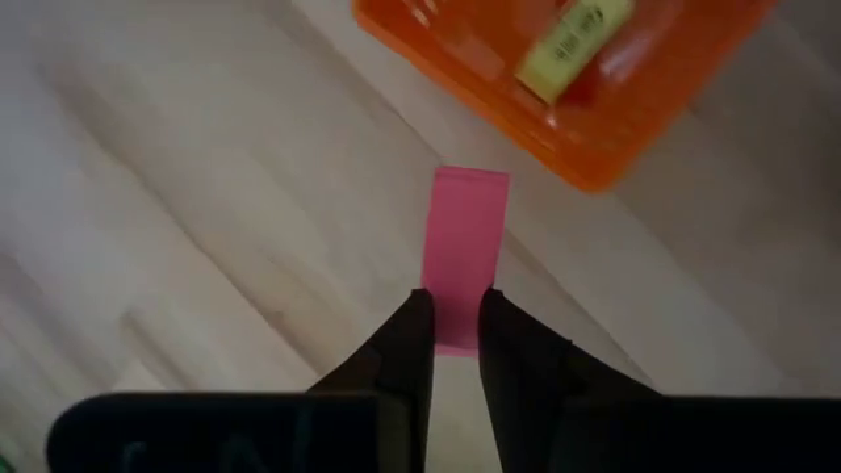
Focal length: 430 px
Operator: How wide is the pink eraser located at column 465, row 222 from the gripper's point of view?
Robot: Approximately 1.8 cm
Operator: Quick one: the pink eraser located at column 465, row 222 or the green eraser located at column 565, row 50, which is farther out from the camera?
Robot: The green eraser
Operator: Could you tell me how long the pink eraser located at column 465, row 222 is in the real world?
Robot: Approximately 4.8 cm
